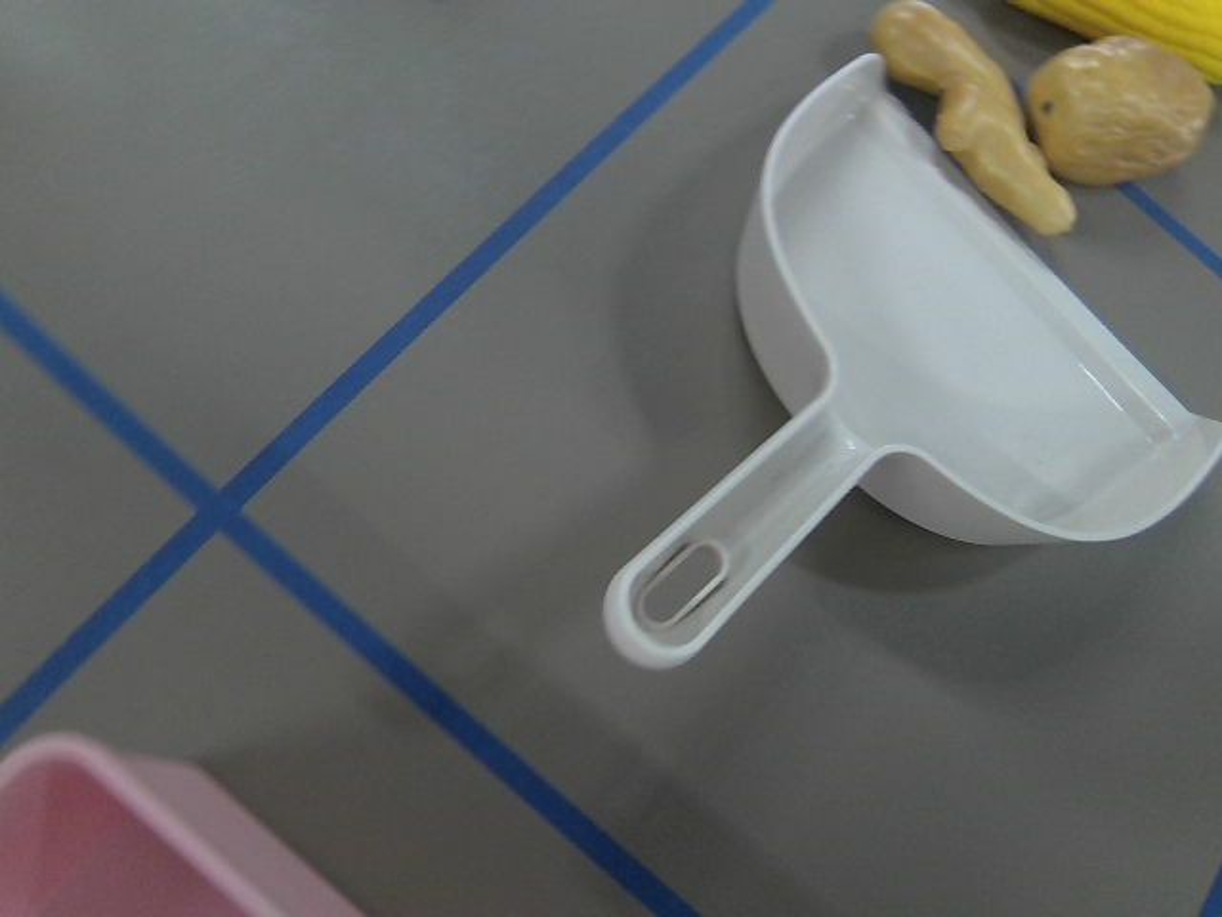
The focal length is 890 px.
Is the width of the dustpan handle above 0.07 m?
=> No
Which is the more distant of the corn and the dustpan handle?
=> The corn
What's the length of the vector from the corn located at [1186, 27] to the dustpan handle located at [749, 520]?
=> 0.363 m
